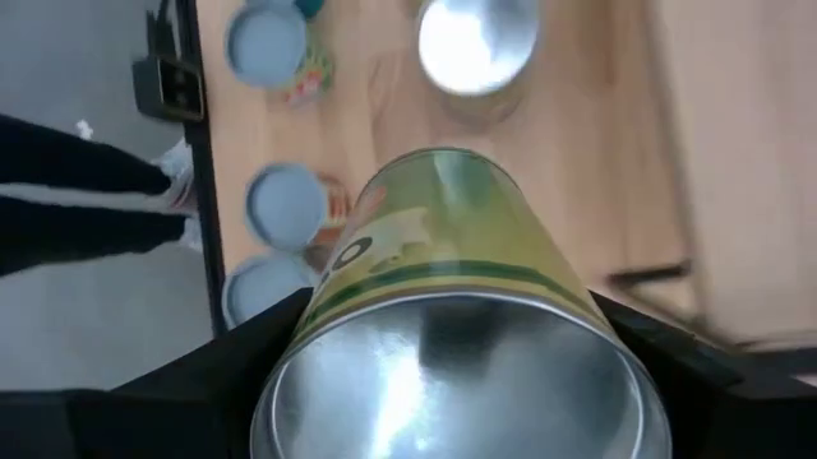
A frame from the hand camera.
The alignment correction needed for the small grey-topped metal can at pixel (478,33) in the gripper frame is 30 mm to the right and 79 mm up.
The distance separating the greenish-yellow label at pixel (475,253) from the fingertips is 39 mm.
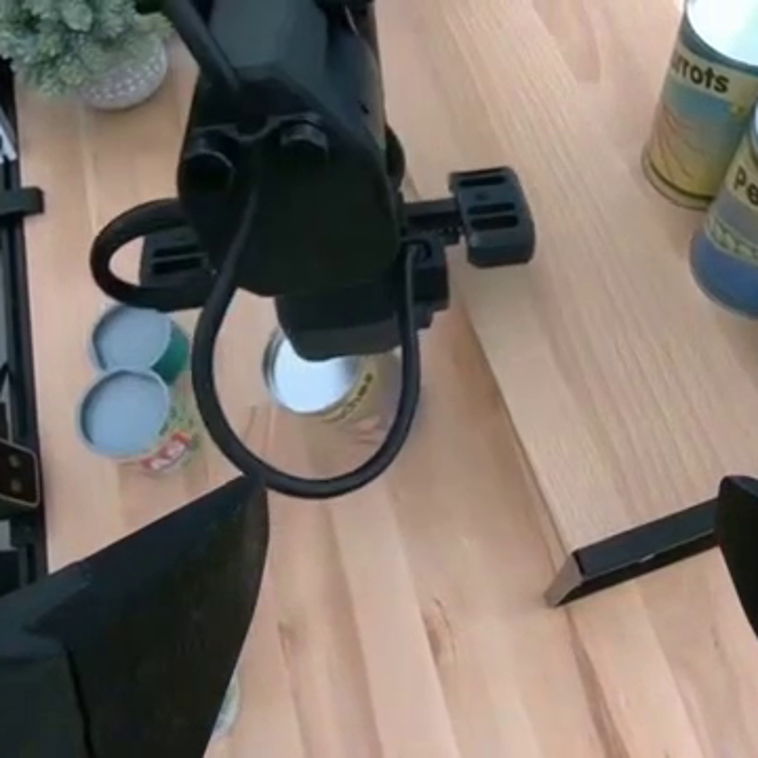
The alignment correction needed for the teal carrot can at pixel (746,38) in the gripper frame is 120 mm to the right and 92 mm up.
